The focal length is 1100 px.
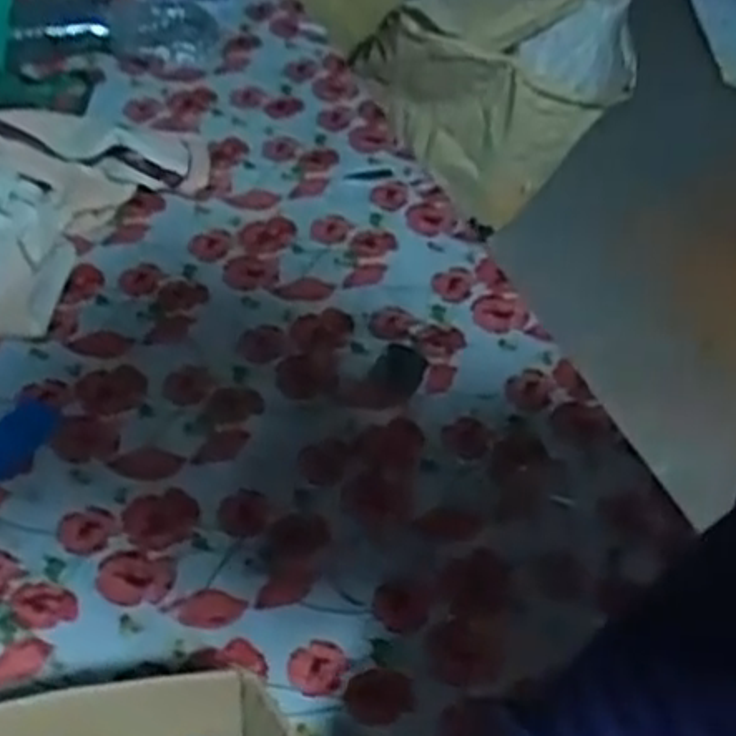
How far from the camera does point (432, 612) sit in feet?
2.346

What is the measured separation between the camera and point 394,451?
31.78 inches

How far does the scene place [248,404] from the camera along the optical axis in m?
0.844

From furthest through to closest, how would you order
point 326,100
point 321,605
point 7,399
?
point 326,100
point 7,399
point 321,605

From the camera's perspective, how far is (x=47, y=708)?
1.850ft

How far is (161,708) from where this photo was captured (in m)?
0.578

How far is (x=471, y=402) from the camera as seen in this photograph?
85.3 centimetres

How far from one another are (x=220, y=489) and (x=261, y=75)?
1.778 feet

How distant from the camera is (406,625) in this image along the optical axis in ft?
2.328

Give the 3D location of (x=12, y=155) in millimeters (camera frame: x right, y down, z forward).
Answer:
(-296, -177, 918)

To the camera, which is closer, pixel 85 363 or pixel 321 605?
pixel 321 605

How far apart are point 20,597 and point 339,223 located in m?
0.448

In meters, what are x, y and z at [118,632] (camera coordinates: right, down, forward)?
(-0.161, 0.171, 0.704)

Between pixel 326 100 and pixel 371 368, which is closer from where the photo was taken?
pixel 371 368

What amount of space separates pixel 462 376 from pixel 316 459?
0.467 ft

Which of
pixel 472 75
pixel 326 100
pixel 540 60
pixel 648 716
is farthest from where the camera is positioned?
pixel 540 60

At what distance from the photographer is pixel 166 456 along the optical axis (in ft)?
2.660

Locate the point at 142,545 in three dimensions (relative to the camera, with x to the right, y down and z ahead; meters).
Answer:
(-0.156, 0.123, 0.754)

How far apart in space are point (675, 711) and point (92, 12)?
1.010 meters

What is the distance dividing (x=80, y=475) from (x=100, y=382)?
10.2 centimetres

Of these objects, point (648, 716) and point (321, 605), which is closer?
point (648, 716)

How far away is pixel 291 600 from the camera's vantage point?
725mm

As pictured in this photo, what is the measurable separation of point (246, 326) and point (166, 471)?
15.4 cm
